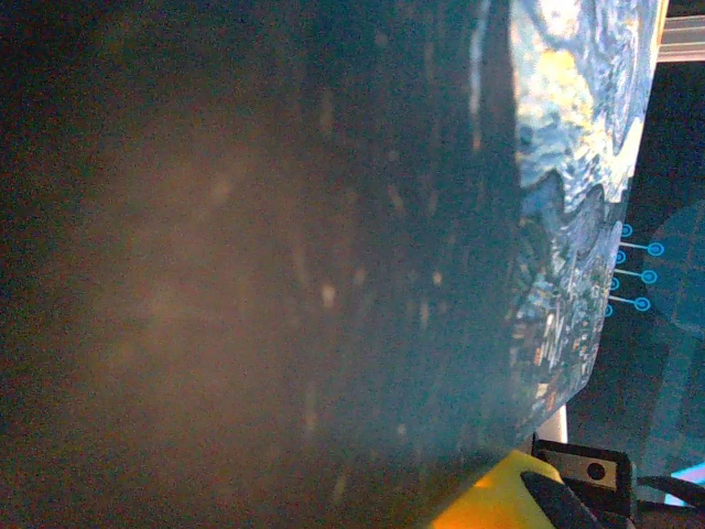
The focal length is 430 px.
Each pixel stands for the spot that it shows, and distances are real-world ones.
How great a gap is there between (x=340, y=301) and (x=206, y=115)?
2.0 centimetres

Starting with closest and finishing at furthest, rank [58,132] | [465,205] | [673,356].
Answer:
1. [58,132]
2. [465,205]
3. [673,356]

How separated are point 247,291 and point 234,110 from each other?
1.4cm

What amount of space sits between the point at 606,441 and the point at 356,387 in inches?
25.53

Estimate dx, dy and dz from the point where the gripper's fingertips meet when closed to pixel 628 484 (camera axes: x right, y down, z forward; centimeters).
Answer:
(9.7, 4.4, 5.8)

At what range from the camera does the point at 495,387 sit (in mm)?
64

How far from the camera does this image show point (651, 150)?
0.57 m

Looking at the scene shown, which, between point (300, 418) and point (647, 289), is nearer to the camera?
point (300, 418)

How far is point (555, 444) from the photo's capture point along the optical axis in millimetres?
172

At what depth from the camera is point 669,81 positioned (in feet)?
1.86

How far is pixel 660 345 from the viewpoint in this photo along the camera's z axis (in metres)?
0.54

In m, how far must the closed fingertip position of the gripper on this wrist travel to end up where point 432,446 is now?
0.04

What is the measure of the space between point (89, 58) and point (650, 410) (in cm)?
67.3

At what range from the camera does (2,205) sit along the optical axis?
2.7 centimetres

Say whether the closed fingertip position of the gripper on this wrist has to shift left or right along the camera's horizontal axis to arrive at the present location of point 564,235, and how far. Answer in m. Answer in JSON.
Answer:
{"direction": "right", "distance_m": 0.037}

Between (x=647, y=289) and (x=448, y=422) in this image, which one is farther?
(x=647, y=289)

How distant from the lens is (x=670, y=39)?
548 millimetres

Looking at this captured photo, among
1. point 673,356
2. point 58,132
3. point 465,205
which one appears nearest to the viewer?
point 58,132

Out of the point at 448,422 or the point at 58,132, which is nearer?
the point at 58,132

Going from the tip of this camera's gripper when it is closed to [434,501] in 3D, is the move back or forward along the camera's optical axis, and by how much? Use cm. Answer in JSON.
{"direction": "back", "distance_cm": 3.7}

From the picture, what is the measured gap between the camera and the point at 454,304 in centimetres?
5.4

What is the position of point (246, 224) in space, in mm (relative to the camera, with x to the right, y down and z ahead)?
(-9, -3, 35)

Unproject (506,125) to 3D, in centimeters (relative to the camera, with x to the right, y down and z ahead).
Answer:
(2.0, -1.8, 5.6)

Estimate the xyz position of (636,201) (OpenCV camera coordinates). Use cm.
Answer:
(38.2, -8.4, 57.1)

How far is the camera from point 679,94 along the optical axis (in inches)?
22.07

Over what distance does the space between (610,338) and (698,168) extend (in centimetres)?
24.4
